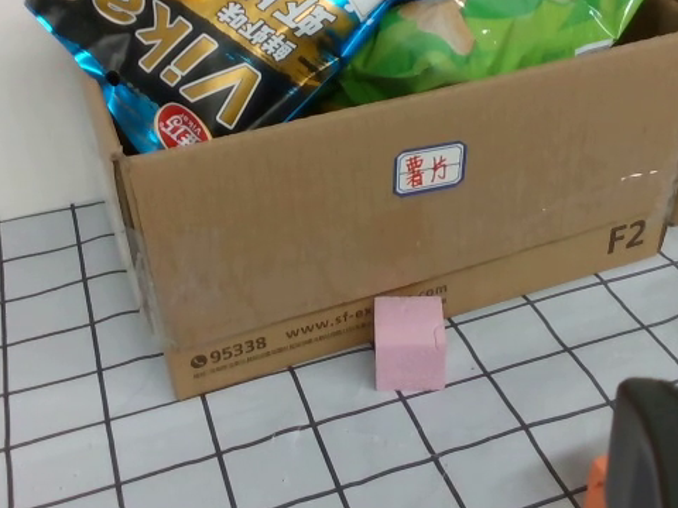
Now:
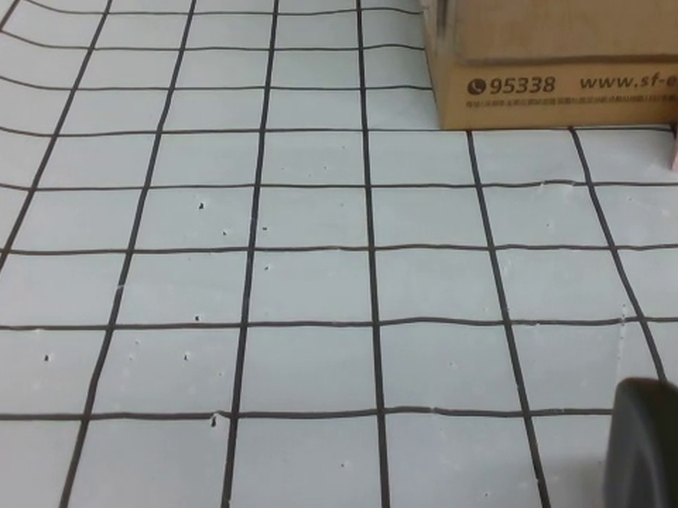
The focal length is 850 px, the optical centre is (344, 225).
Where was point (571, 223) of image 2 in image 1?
[302, 472]
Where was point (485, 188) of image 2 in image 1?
[225, 455]
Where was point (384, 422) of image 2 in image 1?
out of view
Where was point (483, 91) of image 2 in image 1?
[206, 362]
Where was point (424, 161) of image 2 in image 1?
[167, 440]
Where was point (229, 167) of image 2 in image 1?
out of view
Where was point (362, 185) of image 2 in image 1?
[112, 485]
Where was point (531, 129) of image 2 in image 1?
[257, 378]
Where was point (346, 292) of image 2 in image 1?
out of view
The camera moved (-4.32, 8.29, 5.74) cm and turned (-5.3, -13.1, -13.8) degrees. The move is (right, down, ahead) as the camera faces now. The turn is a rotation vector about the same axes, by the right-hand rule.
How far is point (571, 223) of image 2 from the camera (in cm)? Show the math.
In image 1: (302, 472)
Lens distortion: small
Corrected for the turn = (302, 472) rotated by (5.3, 13.1, 13.8) degrees = (447, 397)
Disparity in y = 397 - 223 = 174 px
Pixels from centre = 397 - 225 = 172 px
Depth = (focal length · move down - pixels from centre · move ahead) / disparity = (850 · 8.29 - 172 · 5.74) / 174 = (7046.5 - 987.28) / 174 = 6059.22 / 174 = 34.8 cm
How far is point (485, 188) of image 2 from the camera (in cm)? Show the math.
In image 1: (225, 455)
Lens distortion: small
Corrected for the turn = (225, 455) rotated by (5.3, 13.1, 13.8) degrees = (378, 360)
Disparity in y = 360 - 188 = 172 px
Pixels from centre = 360 - 225 = 135 px
Depth = (focal length · move down - pixels from centre · move ahead) / disparity = (850 · 8.29 - 135 · 5.74) / 172 = (7046.5 - 774.9) / 172 = 6271.6 / 172 = 36.5 cm
